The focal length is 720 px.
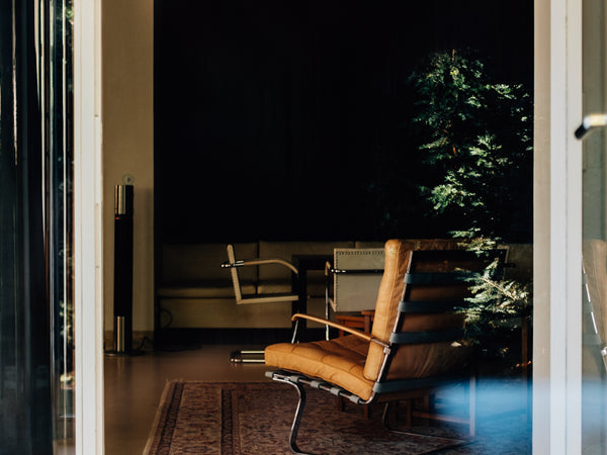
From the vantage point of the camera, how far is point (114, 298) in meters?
5.83

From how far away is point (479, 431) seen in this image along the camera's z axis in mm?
3676

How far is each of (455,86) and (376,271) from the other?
4.60ft

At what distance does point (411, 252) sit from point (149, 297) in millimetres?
3735

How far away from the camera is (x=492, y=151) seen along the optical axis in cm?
394

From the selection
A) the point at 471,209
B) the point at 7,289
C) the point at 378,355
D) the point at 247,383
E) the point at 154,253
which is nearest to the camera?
the point at 7,289

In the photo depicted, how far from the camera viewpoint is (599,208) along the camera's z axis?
6.14 feet

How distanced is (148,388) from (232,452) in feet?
4.88

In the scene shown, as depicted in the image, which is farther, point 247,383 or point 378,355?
point 247,383

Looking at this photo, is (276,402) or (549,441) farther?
(276,402)

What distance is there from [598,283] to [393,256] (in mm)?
1242

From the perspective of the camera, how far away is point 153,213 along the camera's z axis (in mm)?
6326

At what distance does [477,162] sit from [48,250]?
2640mm

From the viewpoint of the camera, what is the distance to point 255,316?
653 cm

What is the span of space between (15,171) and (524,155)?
2.49 metres

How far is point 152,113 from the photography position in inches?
247

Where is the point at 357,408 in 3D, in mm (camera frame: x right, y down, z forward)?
(311, 1044, 4134)

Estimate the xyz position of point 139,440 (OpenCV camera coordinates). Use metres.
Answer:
(-0.79, 1.03, 3.46)

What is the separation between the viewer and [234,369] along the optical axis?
525 cm

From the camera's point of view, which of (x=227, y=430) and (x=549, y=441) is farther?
(x=227, y=430)

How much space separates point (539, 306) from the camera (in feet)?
7.93

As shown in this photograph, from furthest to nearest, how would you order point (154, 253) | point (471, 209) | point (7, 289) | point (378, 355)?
point (154, 253) > point (471, 209) > point (378, 355) > point (7, 289)

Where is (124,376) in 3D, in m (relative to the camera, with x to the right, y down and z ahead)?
(-1.24, 1.04, 4.99)
